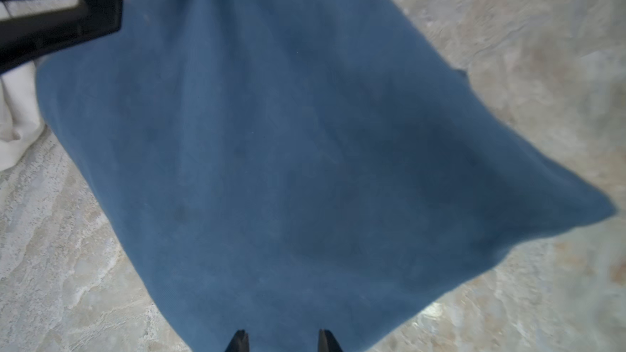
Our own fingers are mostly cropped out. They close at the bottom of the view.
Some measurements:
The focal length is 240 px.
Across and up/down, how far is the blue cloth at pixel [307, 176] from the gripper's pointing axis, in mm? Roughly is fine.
Right by 10 mm, then up by 36 mm
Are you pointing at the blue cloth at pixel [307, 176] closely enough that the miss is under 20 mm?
Nope
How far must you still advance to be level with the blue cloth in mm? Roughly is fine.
81 mm
